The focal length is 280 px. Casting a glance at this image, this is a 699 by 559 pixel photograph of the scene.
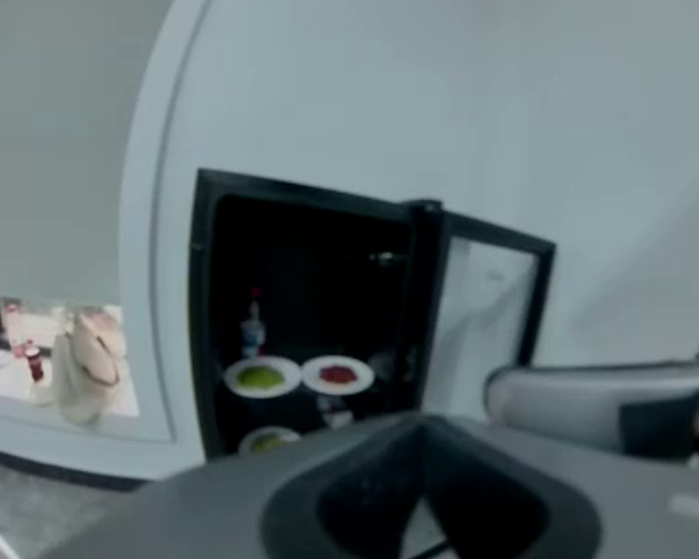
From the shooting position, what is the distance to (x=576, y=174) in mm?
510

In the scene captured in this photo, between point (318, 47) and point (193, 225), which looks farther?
point (318, 47)

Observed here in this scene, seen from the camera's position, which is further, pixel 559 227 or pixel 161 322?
pixel 161 322

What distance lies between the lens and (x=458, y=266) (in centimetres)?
54.3

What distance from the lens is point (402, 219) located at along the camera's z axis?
47.2cm

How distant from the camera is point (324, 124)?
73.9 centimetres

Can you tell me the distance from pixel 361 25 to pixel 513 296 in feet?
2.975

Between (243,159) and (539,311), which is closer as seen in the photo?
(539,311)

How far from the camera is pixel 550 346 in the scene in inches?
22.42

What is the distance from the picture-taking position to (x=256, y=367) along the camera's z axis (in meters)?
0.597

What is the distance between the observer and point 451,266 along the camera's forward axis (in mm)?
537

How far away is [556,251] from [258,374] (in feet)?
2.415

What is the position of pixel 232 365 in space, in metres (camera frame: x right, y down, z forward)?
(-0.261, 0.186, 0.613)

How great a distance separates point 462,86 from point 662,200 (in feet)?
2.352

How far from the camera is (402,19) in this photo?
70.3 cm

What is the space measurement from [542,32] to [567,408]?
1064 mm

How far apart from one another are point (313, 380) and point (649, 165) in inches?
33.09

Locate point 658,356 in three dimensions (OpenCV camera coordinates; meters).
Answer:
(0.587, 0.159, 0.331)

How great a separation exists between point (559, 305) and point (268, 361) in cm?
69.7

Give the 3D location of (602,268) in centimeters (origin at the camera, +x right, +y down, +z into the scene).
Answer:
(54.4, -2.4, 45.5)

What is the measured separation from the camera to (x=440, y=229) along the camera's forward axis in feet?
1.405
